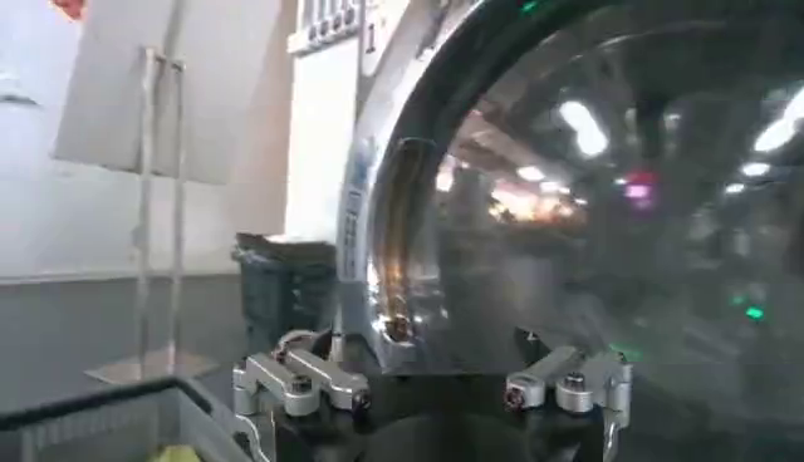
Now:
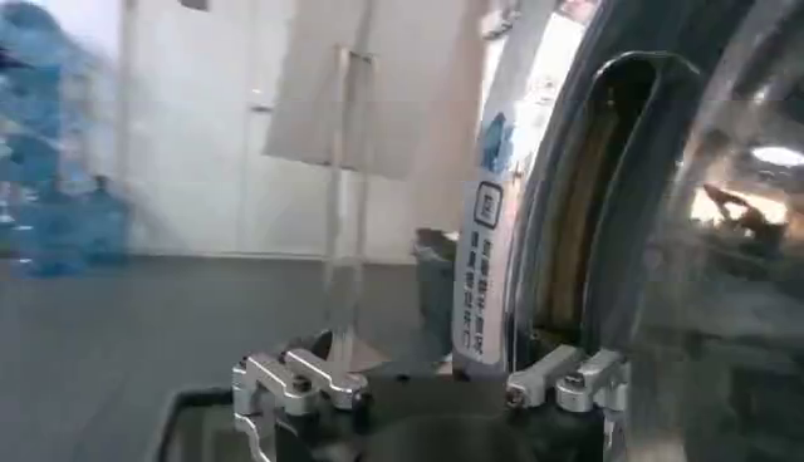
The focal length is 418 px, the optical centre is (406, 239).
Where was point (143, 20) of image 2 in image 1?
out of view
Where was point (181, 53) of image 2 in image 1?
out of view
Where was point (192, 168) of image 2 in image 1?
out of view
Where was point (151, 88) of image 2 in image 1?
out of view
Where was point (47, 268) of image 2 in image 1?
out of view
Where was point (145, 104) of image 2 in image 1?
out of view
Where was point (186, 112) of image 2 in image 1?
out of view
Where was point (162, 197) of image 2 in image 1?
out of view
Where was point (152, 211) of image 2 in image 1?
out of view
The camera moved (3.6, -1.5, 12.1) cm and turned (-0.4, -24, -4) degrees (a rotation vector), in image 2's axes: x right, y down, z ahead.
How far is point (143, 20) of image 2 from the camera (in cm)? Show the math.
Same point in image 1: out of view, so can't triangulate
Estimated depth ≈ 239.8 cm
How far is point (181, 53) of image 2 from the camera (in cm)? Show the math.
Same point in image 1: out of view, so can't triangulate
Estimated depth ≈ 250.1 cm
